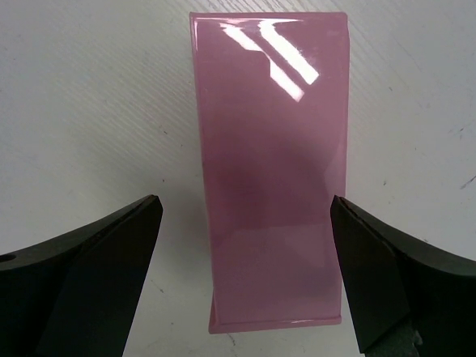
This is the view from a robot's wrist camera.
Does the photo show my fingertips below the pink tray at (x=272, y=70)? yes
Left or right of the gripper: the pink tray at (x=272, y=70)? right
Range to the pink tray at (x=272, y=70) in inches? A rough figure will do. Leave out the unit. 6
